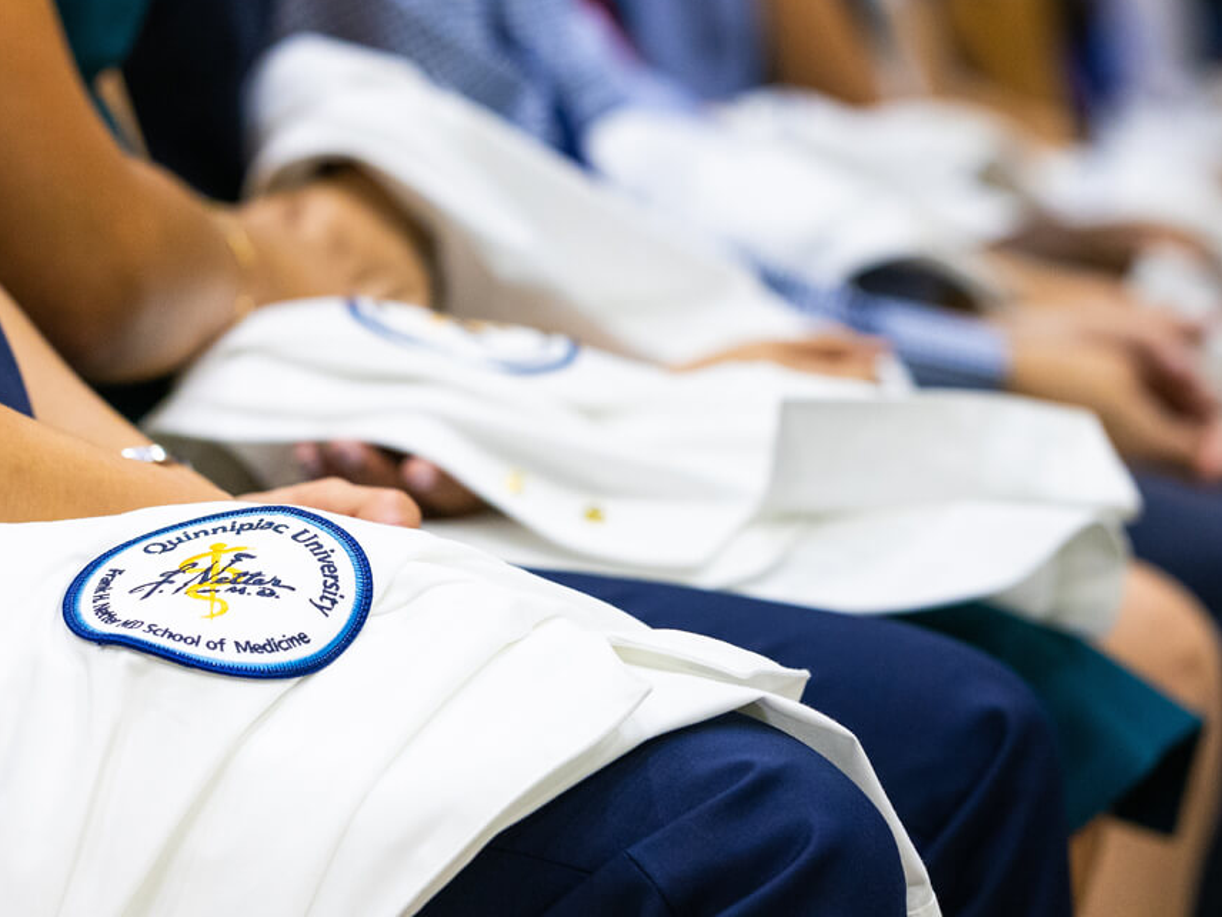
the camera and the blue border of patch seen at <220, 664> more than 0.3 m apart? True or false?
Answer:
True.
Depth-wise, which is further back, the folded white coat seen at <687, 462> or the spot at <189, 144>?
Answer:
spot at <189, 144>
